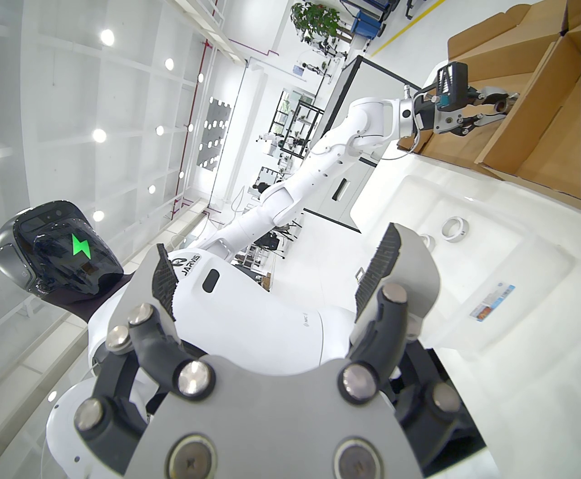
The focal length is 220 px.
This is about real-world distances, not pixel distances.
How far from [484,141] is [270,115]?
637.0cm

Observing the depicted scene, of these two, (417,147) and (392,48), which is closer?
(417,147)

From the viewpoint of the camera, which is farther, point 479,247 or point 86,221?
point 86,221

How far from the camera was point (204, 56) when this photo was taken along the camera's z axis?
5525 millimetres

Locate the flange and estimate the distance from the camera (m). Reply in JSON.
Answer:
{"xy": [501, 107], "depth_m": 0.355}

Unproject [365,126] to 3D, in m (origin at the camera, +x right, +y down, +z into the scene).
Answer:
(0.185, -0.227, 0.451)

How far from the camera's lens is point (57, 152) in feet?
10.005

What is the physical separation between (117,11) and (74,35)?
33.67 inches

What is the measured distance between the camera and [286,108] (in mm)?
5835

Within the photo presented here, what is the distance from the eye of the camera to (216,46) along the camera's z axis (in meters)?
5.448

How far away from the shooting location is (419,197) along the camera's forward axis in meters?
0.461

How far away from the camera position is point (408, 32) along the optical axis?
2.712 m

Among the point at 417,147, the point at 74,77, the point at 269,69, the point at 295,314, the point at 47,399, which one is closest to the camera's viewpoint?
the point at 295,314

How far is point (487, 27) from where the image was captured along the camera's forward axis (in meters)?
0.460

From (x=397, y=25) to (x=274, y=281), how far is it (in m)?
5.122

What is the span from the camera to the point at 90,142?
3497mm

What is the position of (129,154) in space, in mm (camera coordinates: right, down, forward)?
(-3030, -1596, 4399)

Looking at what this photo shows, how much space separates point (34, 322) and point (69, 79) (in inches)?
153.71
